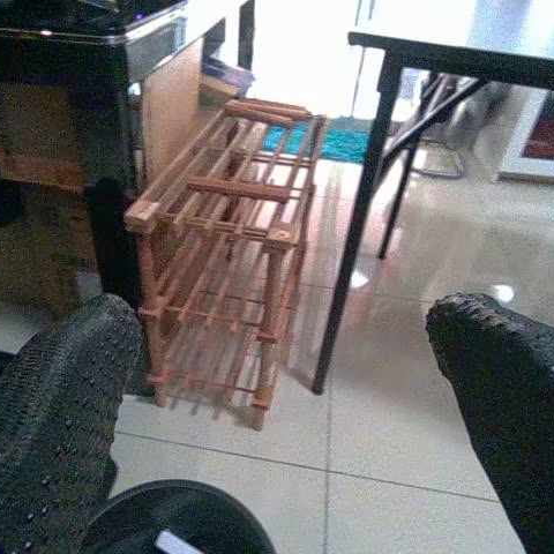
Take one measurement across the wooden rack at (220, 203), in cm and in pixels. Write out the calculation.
Actual size ≈ 62.1 cm
Endpoints: (188, 388), (238, 101)
Apparent size = √((238 − 188)² + (388 − 101)²) = 291 px
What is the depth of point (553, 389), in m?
0.066
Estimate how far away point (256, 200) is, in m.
0.723
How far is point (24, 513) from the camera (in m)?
0.060
